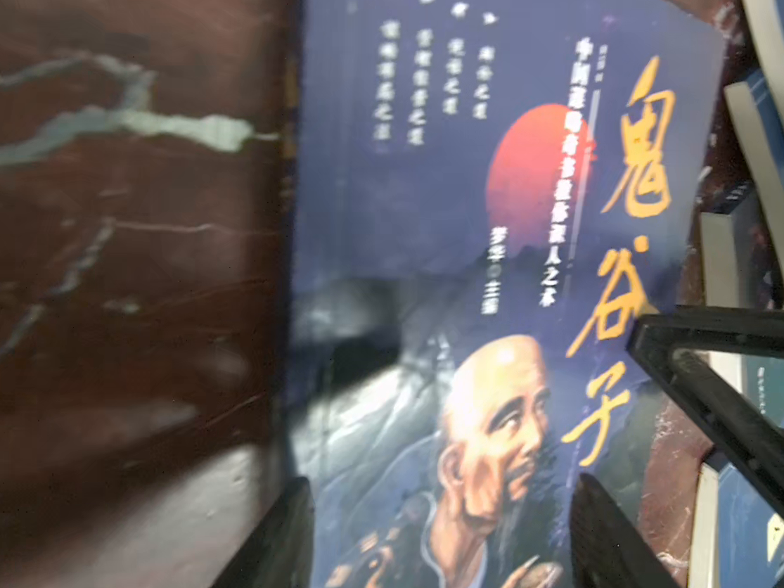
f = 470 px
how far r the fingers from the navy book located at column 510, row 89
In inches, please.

3.3

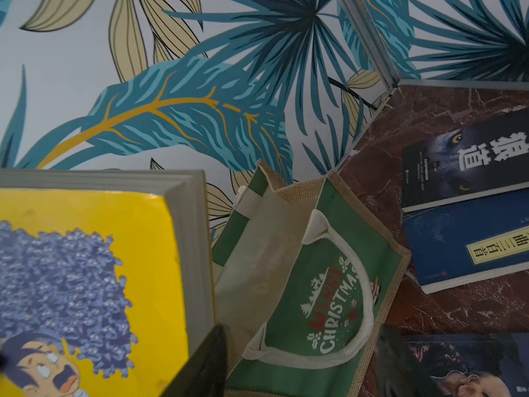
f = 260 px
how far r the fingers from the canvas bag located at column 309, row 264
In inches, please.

8.2

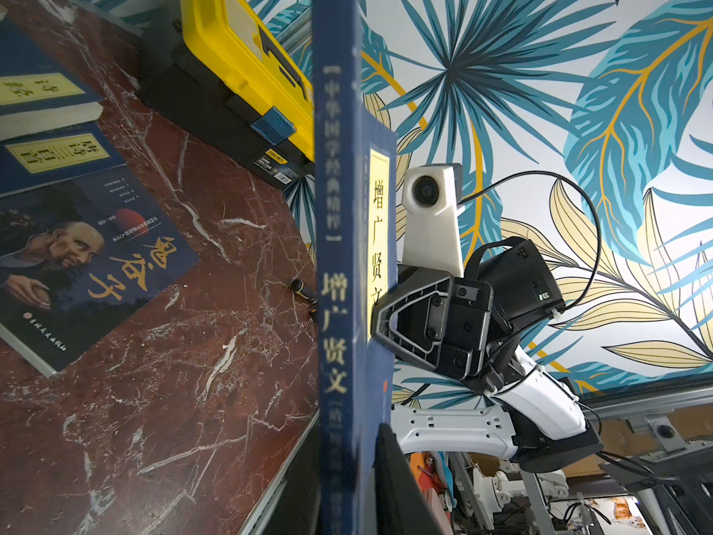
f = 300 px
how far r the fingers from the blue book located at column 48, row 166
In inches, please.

16.5

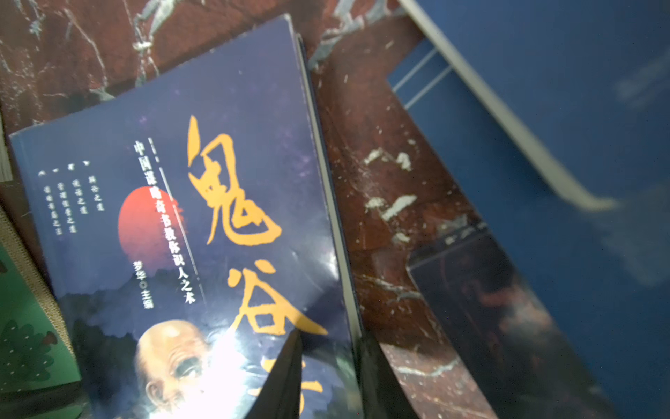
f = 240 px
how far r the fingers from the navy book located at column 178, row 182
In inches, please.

3.3

